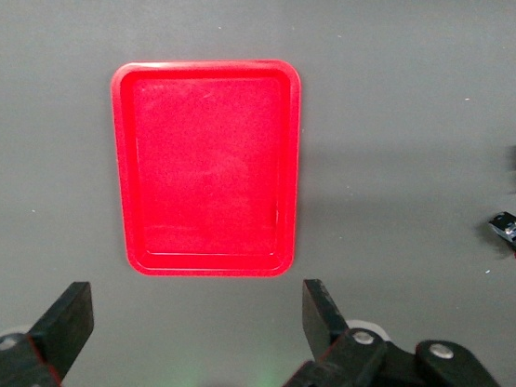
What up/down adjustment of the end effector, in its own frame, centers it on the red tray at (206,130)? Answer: Up: 8.4 cm.
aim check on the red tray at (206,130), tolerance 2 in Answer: Nope.
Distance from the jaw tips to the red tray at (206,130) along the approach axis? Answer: 38.5 cm.
